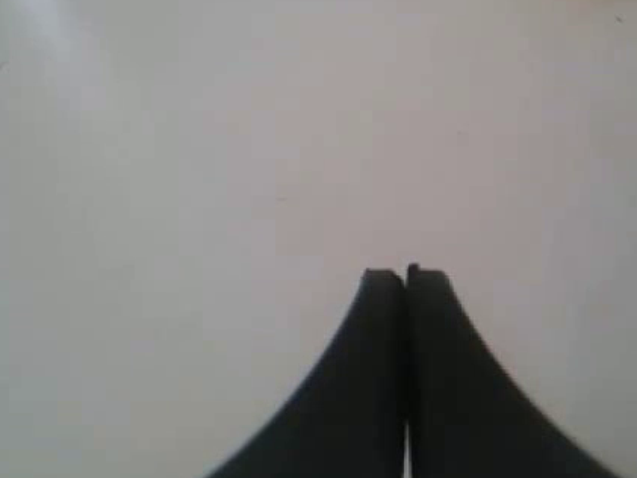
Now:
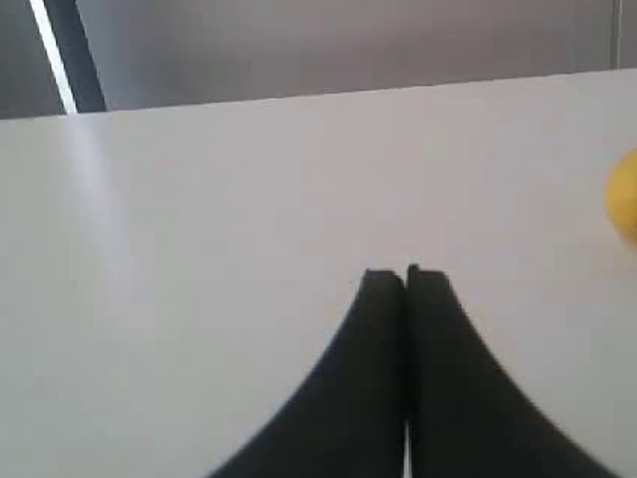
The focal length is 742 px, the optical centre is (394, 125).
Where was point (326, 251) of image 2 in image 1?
[267, 13]
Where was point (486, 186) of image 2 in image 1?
out of view
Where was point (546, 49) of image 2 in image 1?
out of view
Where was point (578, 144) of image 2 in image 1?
out of view
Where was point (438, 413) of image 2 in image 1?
on the gripper
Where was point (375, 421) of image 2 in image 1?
on the gripper
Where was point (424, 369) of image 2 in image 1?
on the gripper
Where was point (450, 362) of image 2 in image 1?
on the gripper
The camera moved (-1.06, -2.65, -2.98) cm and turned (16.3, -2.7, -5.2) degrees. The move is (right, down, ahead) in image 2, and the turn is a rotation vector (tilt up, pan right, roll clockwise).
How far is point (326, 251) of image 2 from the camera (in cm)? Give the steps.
In image 1: (267, 13)
Lens distortion: small
With the camera's turn undone = (267, 13) rotated by (-16.3, 2.7, 5.2) degrees = (304, 216)
Parallax in y = 216 − 251 = -35 px
Pixels from centre = 216 − 125 = 91 px
Depth = (focal length × move down − pixels from centre × move ahead) / parallax = (742 × (-2.65) − 91 × (-2.98)) / (-35) = (-1966.3 − (-271.18)) / (-35) = -1695.12 / (-35) = 48.4 cm
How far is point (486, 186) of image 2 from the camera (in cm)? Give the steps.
In image 1: out of view, so can't triangulate
Depth by eye ≈ 55.5 cm
